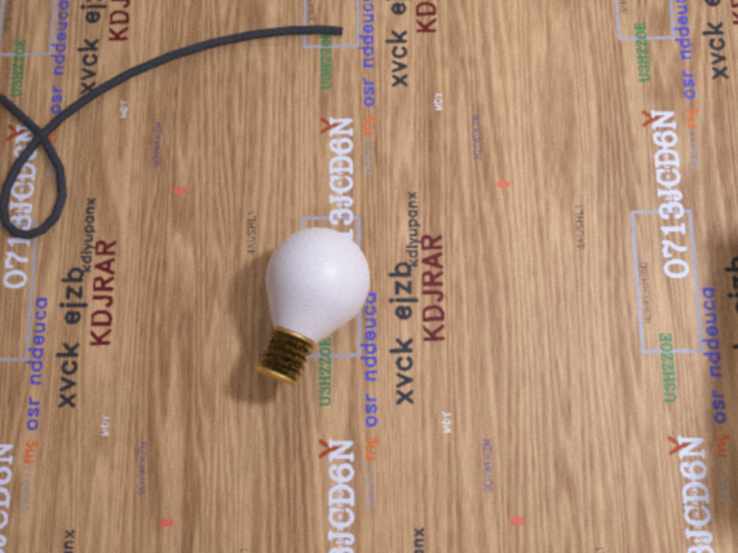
**Estimate the distance from the camera to the bulb at [310, 296]. Give it in m.**
around 0.519 m

**Give me the depth of point [283, 301]. Give it in m.**
around 0.526 m

**camera-to-point [270, 32] minus camera-to-point [353, 256]? Give it in m.**
around 0.080 m

**Quick sanity check: point [63, 178] more than 0.25 m out from the camera?**
yes

